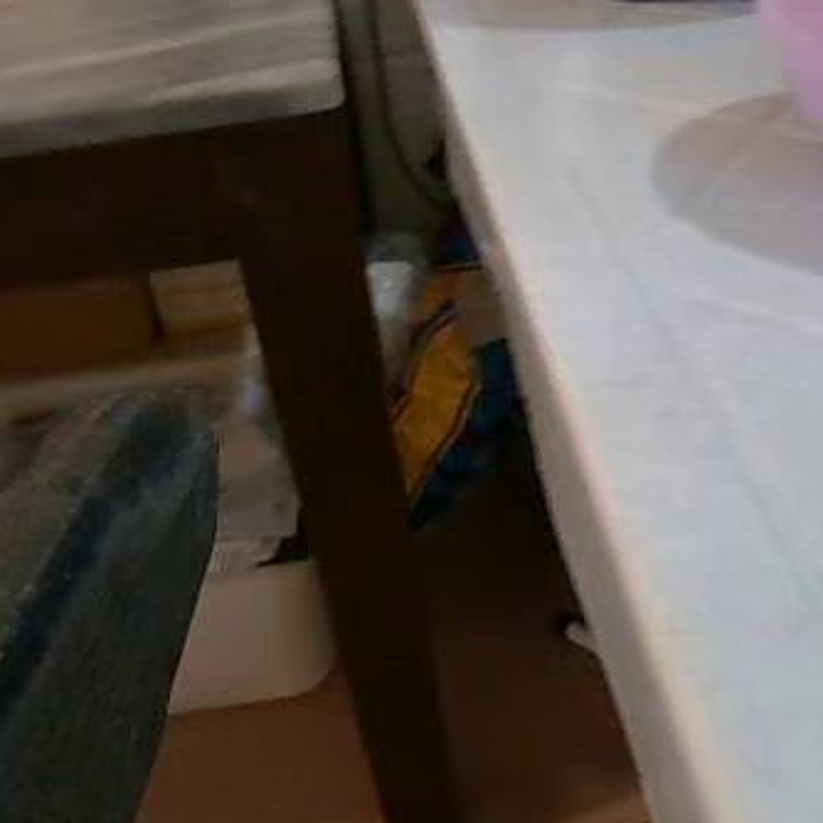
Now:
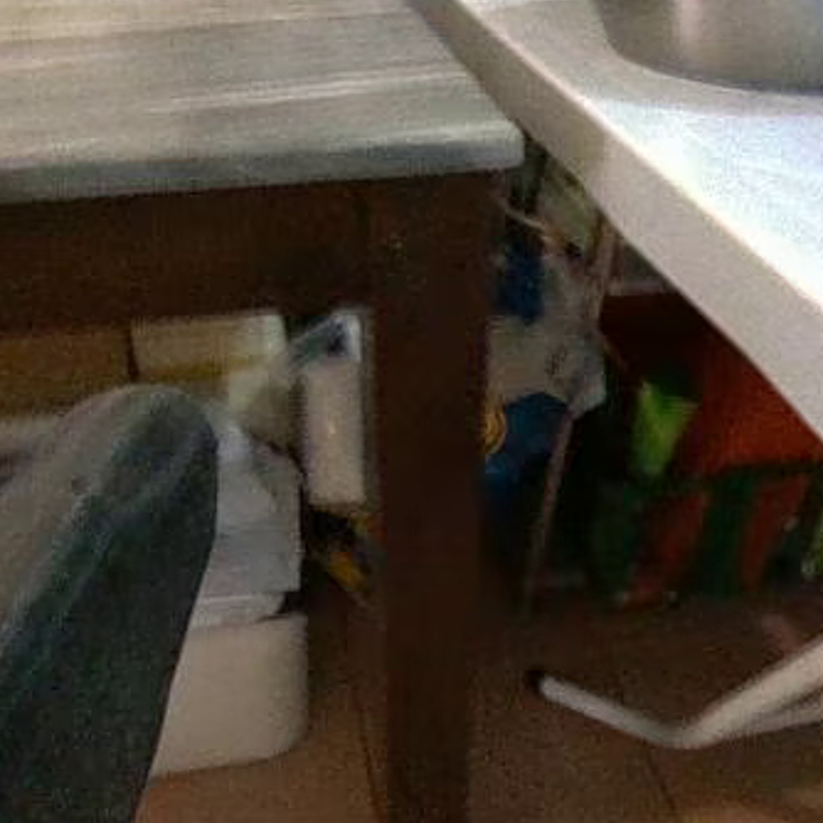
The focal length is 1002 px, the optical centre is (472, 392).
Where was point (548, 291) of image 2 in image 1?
hidden
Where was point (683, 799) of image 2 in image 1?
hidden
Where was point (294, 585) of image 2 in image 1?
[291, 531]
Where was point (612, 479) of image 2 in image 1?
hidden
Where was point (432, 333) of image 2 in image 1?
[297, 283]
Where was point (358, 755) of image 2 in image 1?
hidden
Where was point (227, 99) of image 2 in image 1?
[70, 60]
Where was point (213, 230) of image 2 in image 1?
[44, 192]
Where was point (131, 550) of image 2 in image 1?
on the gripper
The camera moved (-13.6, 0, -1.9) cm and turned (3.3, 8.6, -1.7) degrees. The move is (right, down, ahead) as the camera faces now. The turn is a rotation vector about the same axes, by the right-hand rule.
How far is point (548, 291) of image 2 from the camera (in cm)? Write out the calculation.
In image 1: hidden, so can't triangulate
Depth ≈ 90.3 cm
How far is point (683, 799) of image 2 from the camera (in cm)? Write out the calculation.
In image 1: hidden, so can't triangulate
Depth ≈ 95.3 cm
